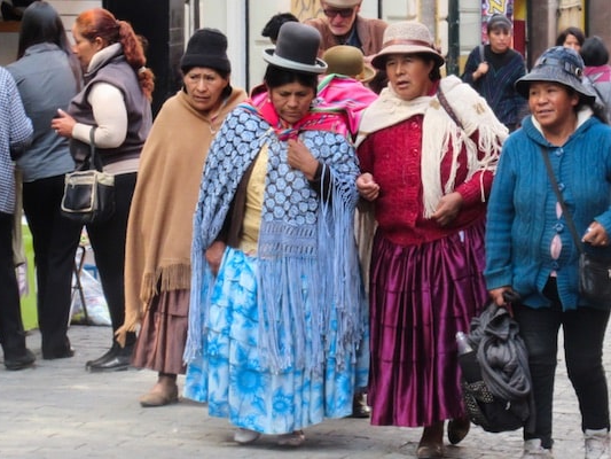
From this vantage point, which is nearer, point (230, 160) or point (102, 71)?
point (230, 160)

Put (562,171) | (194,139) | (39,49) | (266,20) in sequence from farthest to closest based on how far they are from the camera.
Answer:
(266,20) > (39,49) > (194,139) > (562,171)

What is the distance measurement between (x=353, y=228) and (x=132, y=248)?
7.79 feet

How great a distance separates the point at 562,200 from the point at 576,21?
3966 centimetres

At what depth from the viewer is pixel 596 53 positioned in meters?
29.7

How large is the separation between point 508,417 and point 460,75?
969 inches

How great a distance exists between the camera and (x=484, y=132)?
13.8m

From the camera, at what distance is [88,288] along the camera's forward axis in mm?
21796

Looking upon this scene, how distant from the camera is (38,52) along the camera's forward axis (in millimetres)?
18906

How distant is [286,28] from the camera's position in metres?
14.1

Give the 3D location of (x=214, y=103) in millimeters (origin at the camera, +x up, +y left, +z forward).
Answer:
(598, 432, 15888)

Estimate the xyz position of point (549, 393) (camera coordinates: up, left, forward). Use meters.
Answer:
(-0.65, -0.97, 13.22)

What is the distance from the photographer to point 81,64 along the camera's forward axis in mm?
19216

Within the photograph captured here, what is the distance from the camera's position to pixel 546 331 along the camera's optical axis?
13148 mm

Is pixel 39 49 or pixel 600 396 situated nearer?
pixel 600 396

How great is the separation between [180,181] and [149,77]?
231 centimetres

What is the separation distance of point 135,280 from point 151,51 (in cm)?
2085

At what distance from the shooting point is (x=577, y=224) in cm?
1284

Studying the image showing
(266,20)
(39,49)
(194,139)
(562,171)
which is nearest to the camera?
(562,171)

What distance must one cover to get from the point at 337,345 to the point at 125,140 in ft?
13.3

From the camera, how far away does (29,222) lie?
19016 millimetres

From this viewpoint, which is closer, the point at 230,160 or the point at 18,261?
the point at 230,160

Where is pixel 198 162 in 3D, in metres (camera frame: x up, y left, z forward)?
(0.32, 0.51, 15.86)
